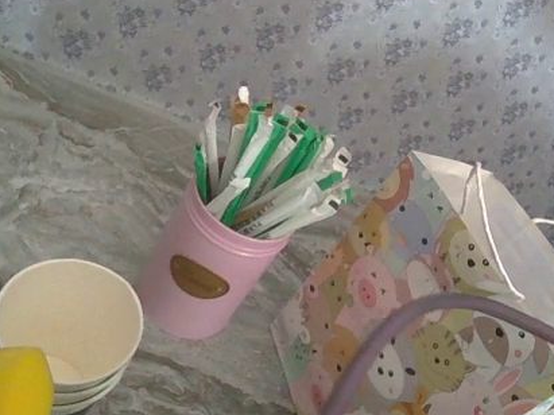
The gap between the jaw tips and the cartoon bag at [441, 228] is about 0.335 meters.
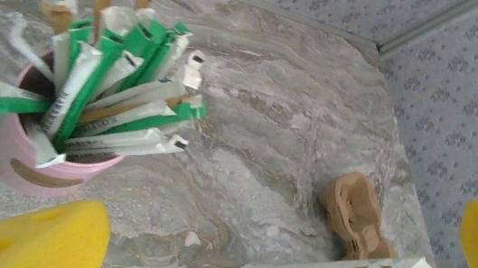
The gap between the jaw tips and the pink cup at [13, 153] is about 0.290 meters.
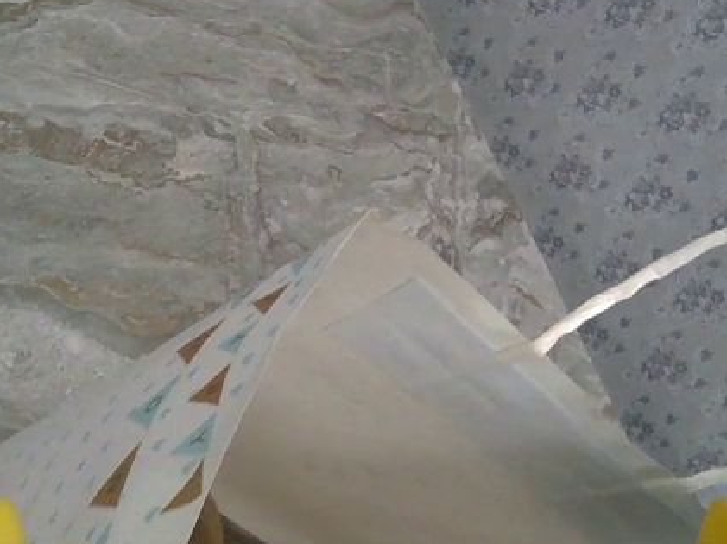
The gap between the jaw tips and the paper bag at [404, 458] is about 0.173 meters.
